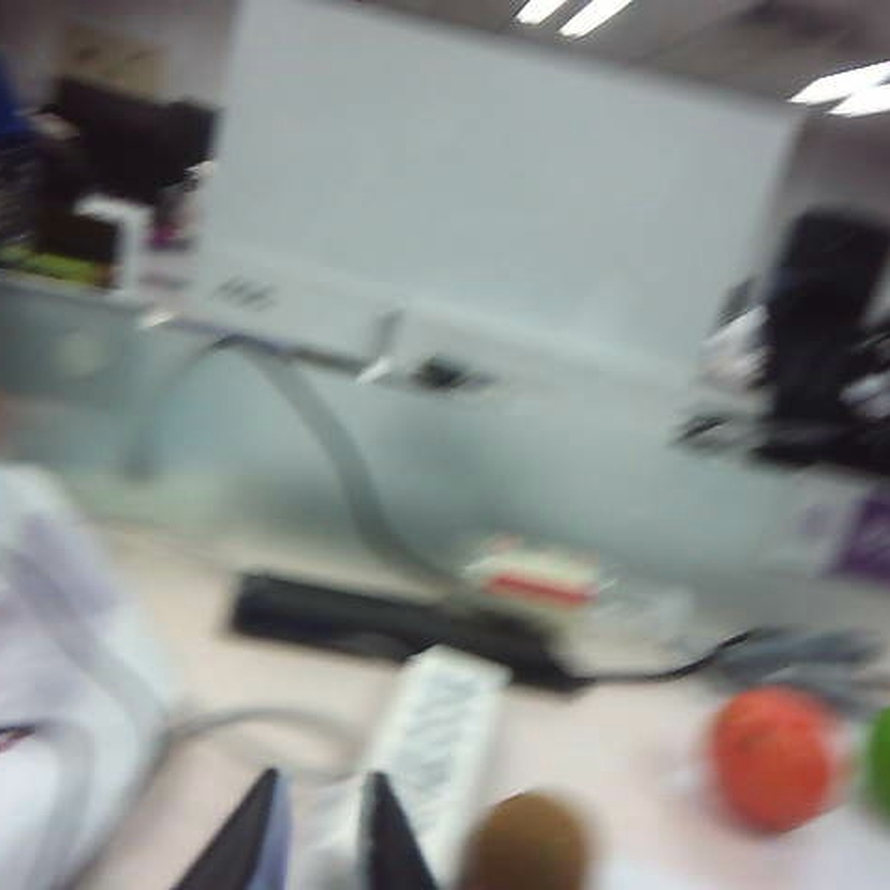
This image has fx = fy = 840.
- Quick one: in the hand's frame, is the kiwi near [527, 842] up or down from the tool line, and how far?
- 0.256 m down.
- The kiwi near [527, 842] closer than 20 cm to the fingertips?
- No.
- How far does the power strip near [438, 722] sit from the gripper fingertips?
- 0.389 m.
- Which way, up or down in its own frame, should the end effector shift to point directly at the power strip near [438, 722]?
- Down.
